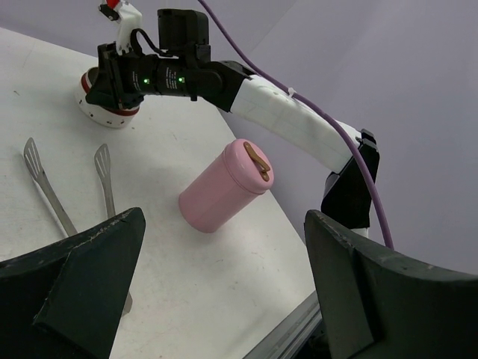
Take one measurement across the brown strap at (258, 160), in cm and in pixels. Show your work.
Physical size ~ 7.6 cm
Endpoints: (247, 142), (269, 178)
Size in pixels = sqrt((269 - 247)**2 + (178 - 142)**2) = 42 px
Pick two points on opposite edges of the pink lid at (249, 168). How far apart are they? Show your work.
Physical size ~ 10.3 cm
Endpoints: (231, 142), (266, 191)
Size in pixels = sqrt((266 - 231)**2 + (191 - 142)**2) = 60 px
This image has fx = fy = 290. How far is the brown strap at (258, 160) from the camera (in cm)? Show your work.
Depth = focal length * physical size / size in pixels = 290 * 7.6 / 42 = 52.5 cm
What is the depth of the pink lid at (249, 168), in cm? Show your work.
Depth = focal length * physical size / size in pixels = 290 * 10.3 / 60 = 49.8 cm
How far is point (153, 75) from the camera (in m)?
0.434
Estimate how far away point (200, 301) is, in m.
0.472
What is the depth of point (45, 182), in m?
0.412
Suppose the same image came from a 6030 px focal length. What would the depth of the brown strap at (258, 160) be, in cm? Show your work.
Depth = focal length * physical size / size in pixels = 6030 * 7.6 / 42 = 1091.1 cm
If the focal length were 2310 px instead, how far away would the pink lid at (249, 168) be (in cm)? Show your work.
Depth = focal length * physical size / size in pixels = 2310 * 10.3 / 60 = 396.6 cm
